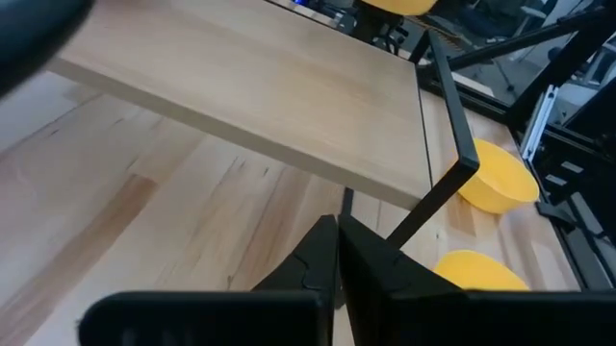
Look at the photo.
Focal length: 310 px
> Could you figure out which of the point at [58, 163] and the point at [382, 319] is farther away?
The point at [58, 163]
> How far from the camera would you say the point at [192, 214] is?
0.284 m
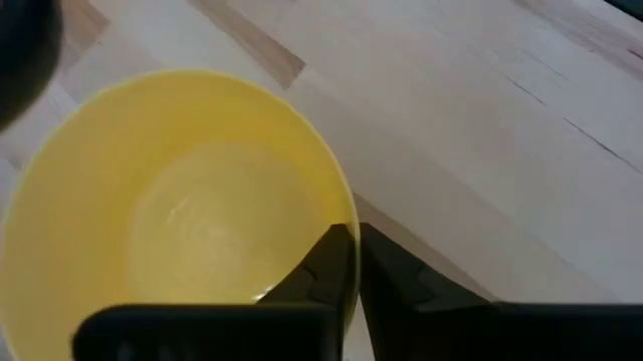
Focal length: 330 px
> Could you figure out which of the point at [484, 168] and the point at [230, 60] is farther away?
The point at [230, 60]
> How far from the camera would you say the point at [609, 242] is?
0.127 m
